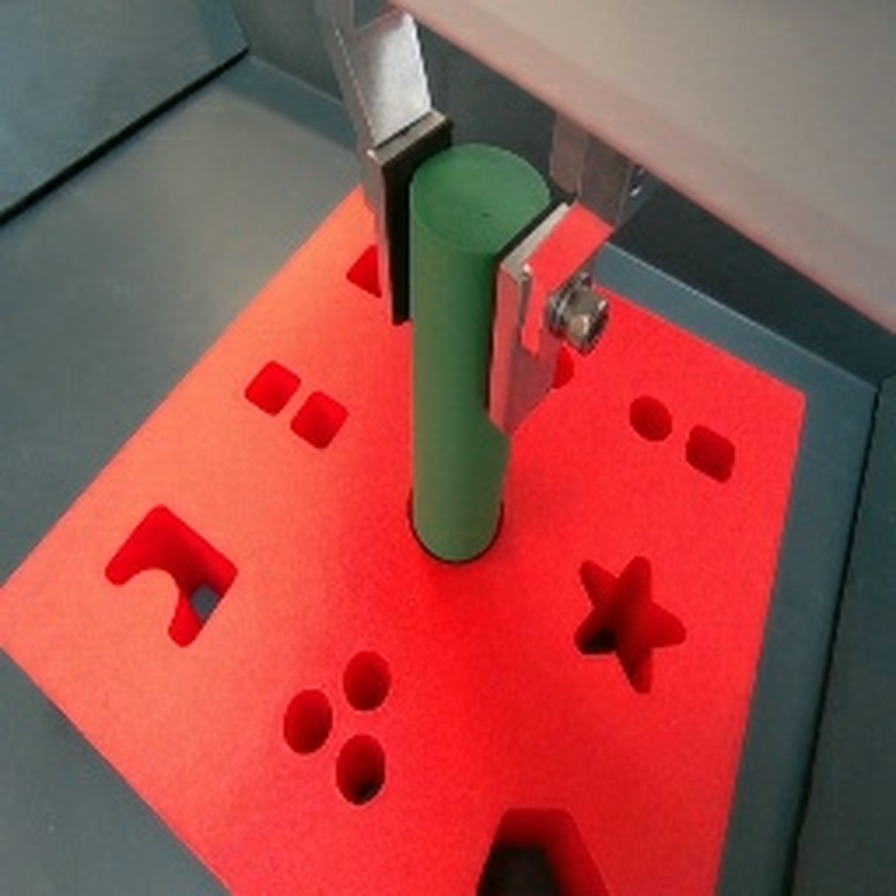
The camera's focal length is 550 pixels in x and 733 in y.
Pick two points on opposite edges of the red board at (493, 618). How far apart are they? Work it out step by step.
Physical span ≈ 23.4 cm
Opposite edges: (106, 472), (748, 714)
Span in pixels = sqrt((748 - 106)^2 + (714 - 472)^2) = 686 px
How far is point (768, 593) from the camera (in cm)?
19.0
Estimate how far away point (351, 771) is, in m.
0.175
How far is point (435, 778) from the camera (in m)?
0.161
